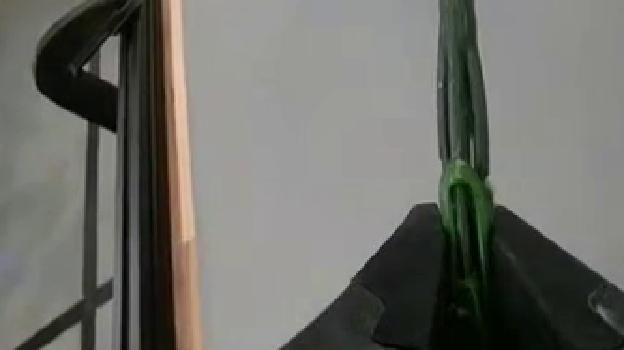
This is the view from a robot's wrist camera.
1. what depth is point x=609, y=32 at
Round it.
8 inches
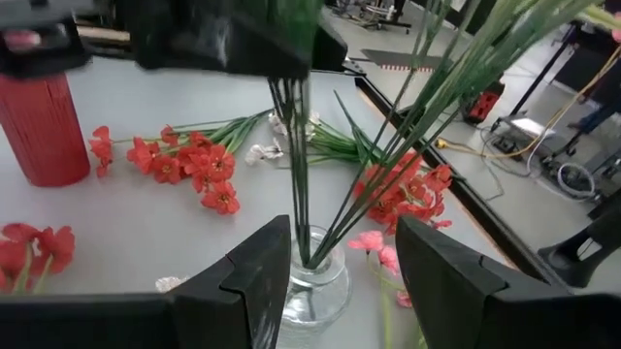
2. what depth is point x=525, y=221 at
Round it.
87 inches
